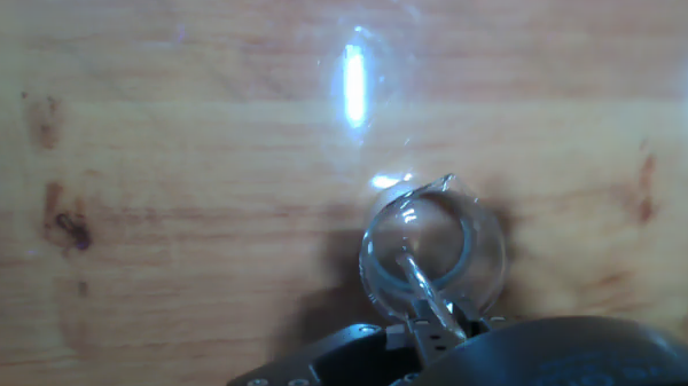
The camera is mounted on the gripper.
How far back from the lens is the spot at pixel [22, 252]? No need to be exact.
41 cm
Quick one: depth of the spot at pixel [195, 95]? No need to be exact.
40 cm
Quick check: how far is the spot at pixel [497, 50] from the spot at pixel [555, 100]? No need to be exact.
6 cm
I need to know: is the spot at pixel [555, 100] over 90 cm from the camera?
nope
